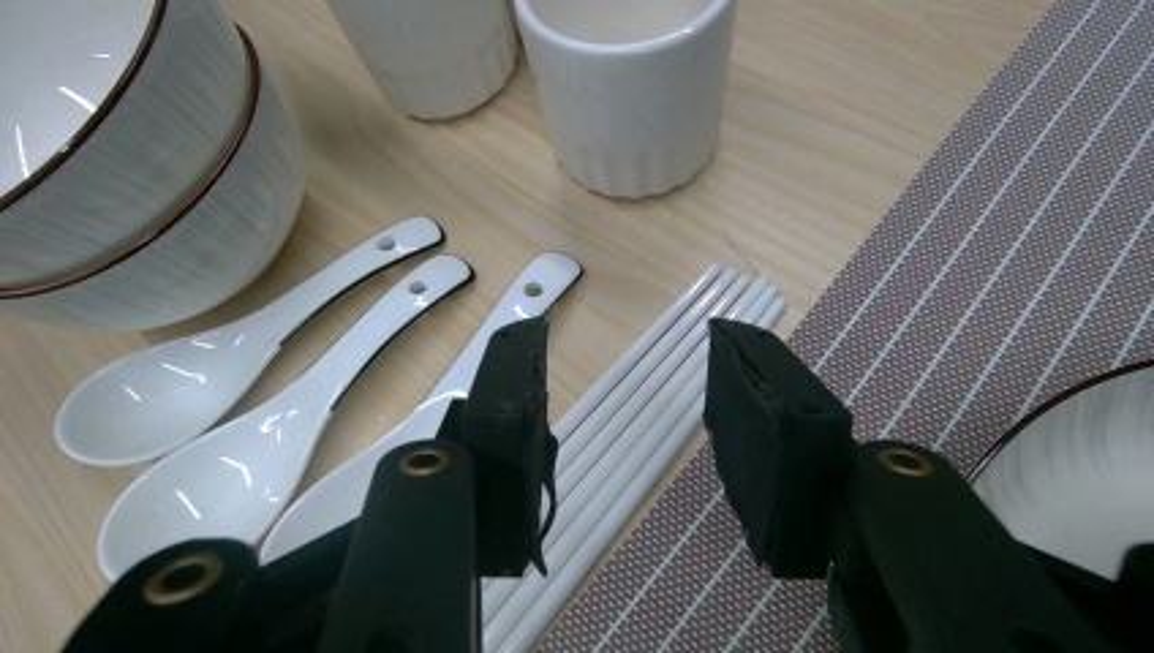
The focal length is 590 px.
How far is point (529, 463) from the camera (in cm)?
7.4
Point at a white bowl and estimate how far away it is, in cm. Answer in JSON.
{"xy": [205, 251], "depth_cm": 17.3}
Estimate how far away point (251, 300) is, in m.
0.22
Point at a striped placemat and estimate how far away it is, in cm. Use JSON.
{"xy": [986, 306], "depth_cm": 18.1}
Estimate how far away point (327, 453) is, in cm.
19.0
